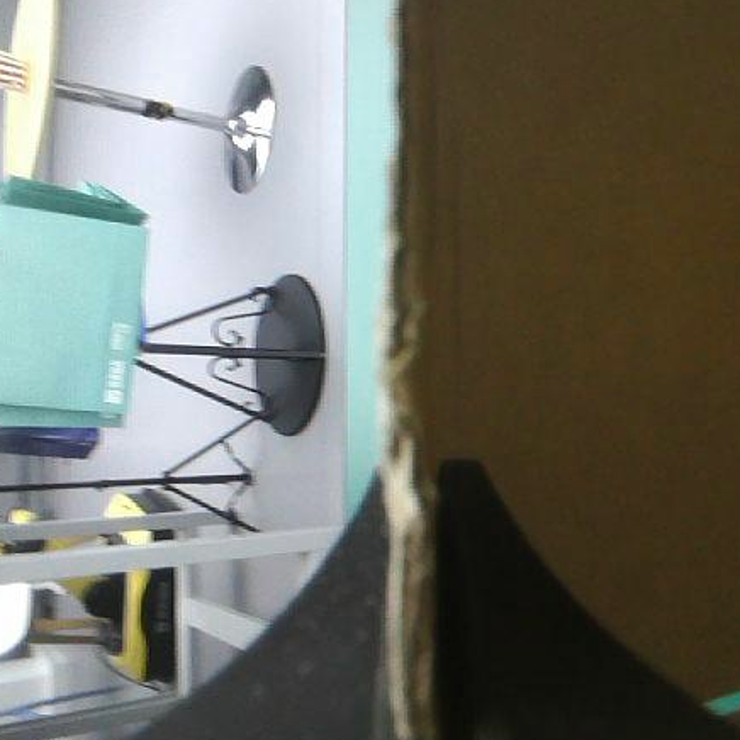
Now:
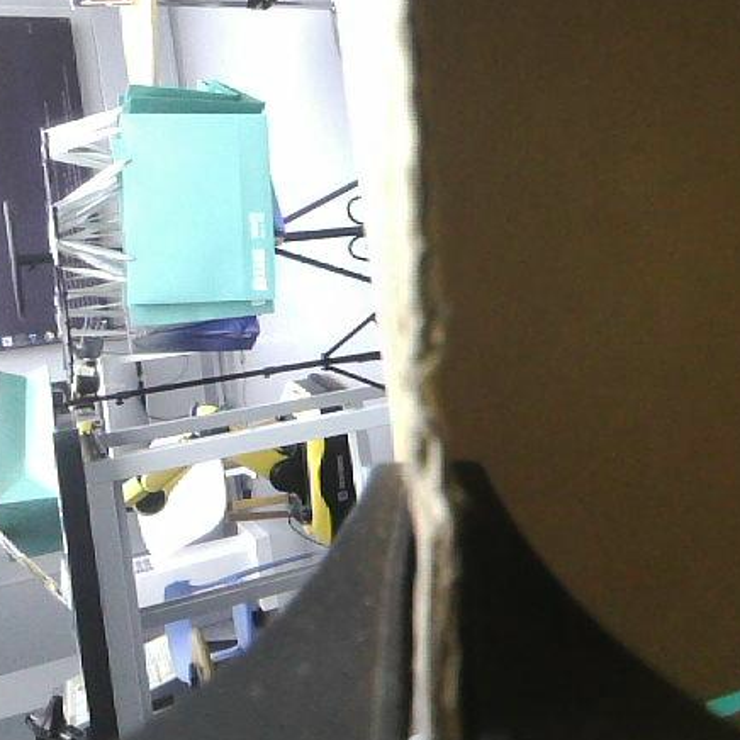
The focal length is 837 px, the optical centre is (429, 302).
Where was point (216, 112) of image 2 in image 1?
[97, 217]
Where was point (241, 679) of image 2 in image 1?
on the gripper
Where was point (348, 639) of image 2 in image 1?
on the gripper
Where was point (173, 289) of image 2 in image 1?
[19, 390]
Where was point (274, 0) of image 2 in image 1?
[169, 113]
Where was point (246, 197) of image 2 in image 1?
[114, 306]
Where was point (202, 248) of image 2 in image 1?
[58, 351]
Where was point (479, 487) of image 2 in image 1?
on the gripper
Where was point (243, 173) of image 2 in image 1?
[115, 282]
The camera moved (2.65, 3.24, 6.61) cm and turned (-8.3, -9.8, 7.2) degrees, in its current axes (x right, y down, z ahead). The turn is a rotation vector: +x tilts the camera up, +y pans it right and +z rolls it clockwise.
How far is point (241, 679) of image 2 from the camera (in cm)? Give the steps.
Same point in image 1: it moves with the camera, so can't triangulate
Depth by eye ≈ 6.7 cm
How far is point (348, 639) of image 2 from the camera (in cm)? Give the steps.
Same point in image 1: it moves with the camera, so can't triangulate
Depth by eye ≈ 7.4 cm
